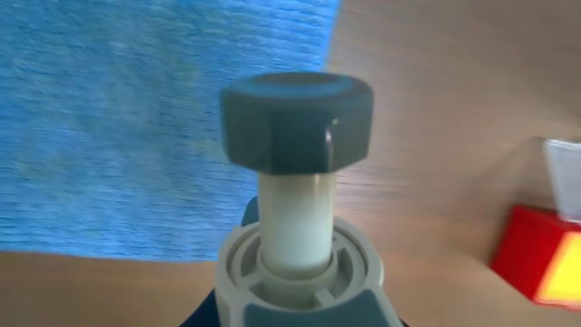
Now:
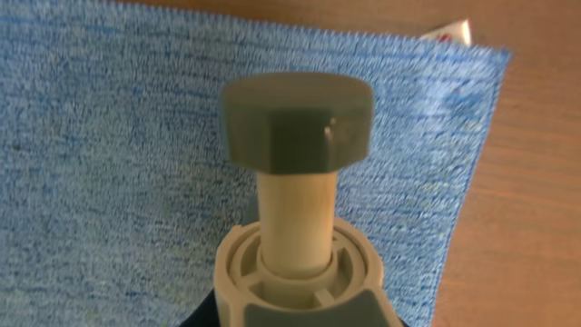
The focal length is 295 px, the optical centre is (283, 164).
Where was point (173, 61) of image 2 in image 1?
out of view
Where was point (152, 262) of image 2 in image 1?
[151, 28]
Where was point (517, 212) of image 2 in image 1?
[359, 22]
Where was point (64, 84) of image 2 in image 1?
out of view
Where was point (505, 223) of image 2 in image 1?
[352, 29]
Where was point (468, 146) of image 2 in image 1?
out of view
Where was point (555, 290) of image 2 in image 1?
[380, 73]
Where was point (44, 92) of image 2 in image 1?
out of view
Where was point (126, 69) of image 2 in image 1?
out of view
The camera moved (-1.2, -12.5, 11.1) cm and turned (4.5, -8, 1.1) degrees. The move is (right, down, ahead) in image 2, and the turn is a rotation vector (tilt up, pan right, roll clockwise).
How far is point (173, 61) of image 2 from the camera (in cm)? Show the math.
Match in image 1: out of view, so can't triangulate
Estimated depth ~ 11.5 cm
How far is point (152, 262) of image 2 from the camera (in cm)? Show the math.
Match in image 1: (151, 28)
Lens distortion: small
With the camera's turn undone = (151, 28) rotated by (-4.5, 8, -1.1) degrees = (199, 63)
Shift in y = 63 - 262 = -199 px
Pixels from centre = 63 - 164 = -101 px
Depth = (focal length * move down - pixels from centre * move ahead) / shift = (295 * (-12.5) - (-101) * 11.1) / (-199) = (-3687.5 - (-1121.1)) / (-199) = -2566.4 / (-199) = 12.9 cm
